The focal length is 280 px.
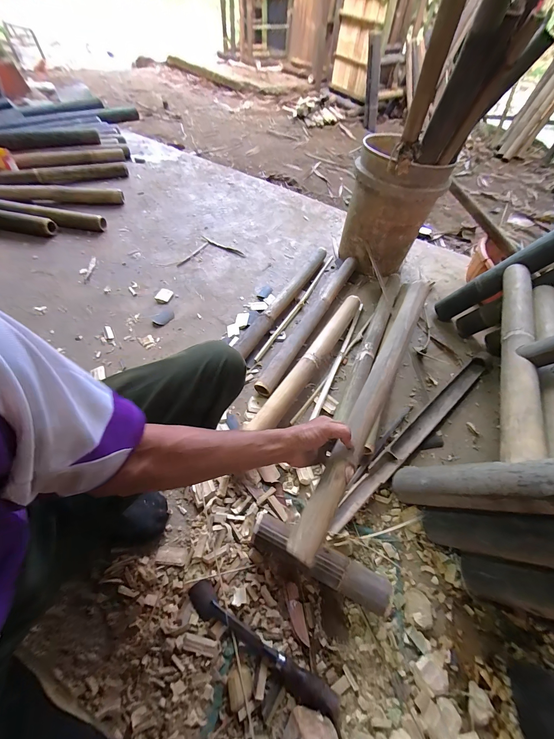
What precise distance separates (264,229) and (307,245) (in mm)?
214

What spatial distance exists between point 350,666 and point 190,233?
133.6cm

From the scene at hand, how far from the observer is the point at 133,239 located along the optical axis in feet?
3.562

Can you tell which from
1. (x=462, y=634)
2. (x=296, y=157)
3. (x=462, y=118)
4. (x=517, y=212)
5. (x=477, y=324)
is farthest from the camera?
(x=296, y=157)

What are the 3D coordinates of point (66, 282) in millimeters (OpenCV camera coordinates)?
(-702, -290, 929)

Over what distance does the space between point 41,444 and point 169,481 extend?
19.3 centimetres

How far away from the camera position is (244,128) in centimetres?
218.1

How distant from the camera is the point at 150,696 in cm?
42.8

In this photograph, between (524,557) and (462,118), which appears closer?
(524,557)

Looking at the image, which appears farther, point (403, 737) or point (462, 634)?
point (462, 634)

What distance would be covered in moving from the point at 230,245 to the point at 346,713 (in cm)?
126.8

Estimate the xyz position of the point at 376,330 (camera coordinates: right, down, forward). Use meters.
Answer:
(0.296, -0.115, 0.829)

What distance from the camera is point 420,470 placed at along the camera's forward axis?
0.570 meters

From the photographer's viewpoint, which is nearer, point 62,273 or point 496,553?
point 496,553

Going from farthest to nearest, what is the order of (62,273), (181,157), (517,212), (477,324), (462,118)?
1. (517,212)
2. (181,157)
3. (62,273)
4. (477,324)
5. (462,118)

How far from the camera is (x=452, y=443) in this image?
0.692 m

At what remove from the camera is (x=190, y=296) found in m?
0.943

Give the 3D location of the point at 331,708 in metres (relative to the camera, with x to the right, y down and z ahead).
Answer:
(0.083, 0.515, 0.423)

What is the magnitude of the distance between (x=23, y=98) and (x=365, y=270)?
222.4 centimetres

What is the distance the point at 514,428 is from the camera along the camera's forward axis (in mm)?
469

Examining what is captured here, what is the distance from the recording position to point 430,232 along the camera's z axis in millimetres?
1604

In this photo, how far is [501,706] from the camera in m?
0.436

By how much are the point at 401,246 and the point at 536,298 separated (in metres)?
0.427
